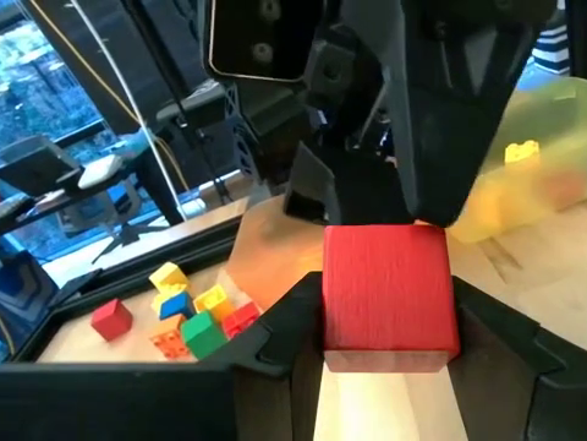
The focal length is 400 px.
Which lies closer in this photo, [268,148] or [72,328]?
[268,148]

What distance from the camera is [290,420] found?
65 millimetres

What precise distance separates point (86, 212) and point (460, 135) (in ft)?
10.312

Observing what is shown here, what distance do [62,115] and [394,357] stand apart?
3.795m

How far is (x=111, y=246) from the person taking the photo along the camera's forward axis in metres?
3.178

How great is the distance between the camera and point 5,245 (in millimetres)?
2858

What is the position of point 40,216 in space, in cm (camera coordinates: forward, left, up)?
(184.3, 109.8, 1.8)

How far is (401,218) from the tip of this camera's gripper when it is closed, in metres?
0.053

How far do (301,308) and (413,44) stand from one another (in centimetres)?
7.3

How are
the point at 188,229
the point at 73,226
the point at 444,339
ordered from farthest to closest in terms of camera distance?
the point at 73,226 → the point at 188,229 → the point at 444,339

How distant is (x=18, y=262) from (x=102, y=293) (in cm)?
267.9

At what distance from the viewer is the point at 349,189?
0.513 ft

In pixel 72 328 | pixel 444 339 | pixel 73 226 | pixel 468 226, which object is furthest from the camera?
pixel 73 226

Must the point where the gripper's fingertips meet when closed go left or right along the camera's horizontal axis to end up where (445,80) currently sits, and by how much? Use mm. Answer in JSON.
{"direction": "right", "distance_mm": 18}

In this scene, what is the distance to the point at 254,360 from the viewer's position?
2.43 inches

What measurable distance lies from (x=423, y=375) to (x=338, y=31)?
21.6 centimetres

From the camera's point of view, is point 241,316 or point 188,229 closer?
point 241,316

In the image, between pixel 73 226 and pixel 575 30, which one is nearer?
pixel 575 30

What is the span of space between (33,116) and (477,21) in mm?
3860

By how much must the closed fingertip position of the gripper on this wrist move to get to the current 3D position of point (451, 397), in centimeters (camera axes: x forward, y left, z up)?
(12.7, -7.7, -9.0)

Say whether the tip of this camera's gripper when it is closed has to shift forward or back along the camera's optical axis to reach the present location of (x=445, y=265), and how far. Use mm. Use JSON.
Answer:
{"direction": "back", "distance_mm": 20}

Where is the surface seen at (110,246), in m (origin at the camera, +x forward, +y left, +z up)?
(3.179, 1.389, -0.203)

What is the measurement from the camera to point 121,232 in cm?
311.5

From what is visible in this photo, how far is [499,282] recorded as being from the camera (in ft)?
0.949

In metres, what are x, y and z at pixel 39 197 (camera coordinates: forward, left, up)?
(2.052, 1.227, 0.109)

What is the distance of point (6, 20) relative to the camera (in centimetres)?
296.5

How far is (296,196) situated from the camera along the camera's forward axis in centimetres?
21.0
